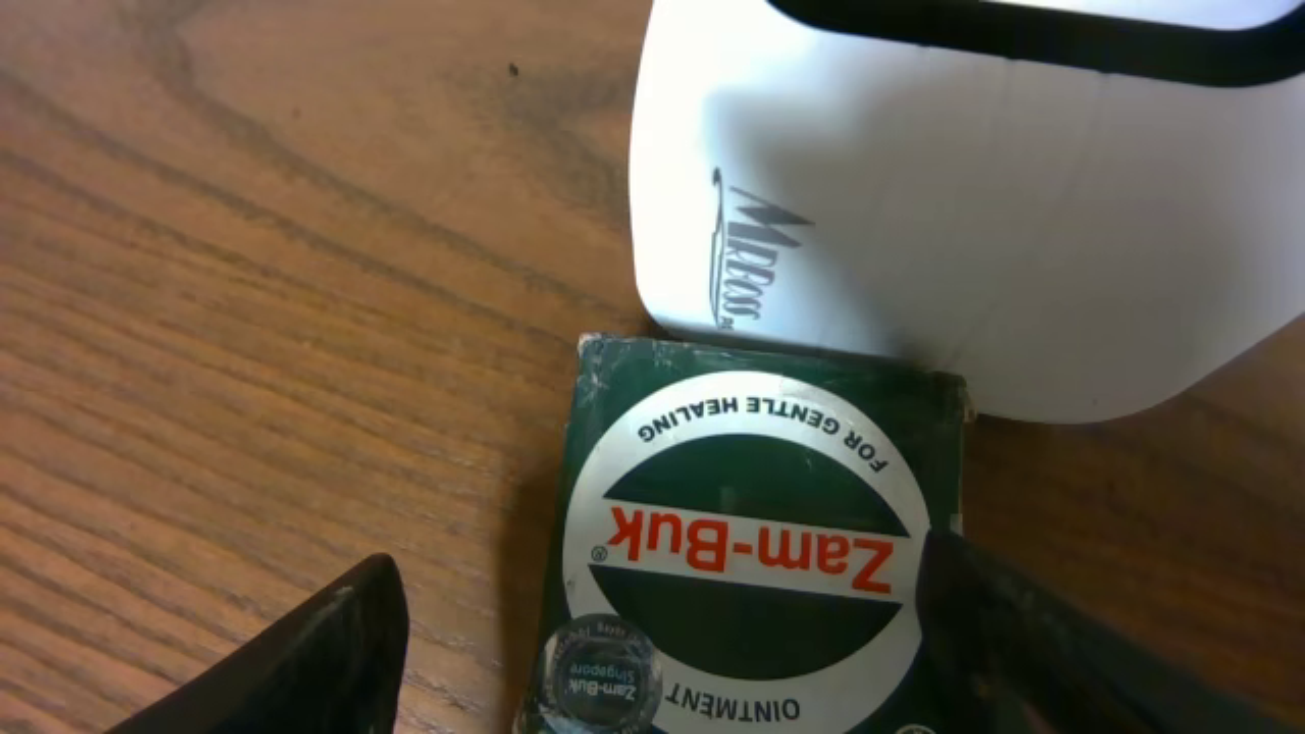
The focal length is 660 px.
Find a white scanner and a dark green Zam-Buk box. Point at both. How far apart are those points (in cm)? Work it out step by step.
White scanner: pixel (971, 186), depth: about 8.1 cm
Dark green Zam-Buk box: pixel (763, 467), depth: about 9.9 cm
Difference across the image: about 4.4 cm
Depth difference = 9.9 - 8.1 = 1.8 cm
Total distance = sqrt(difference across the image^2 + depth difference^2) = sqrt(4.4^2 + 1.8^2) = 4.8 cm
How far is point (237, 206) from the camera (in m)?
0.152
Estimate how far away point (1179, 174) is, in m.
0.074
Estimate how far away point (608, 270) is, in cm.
14.0
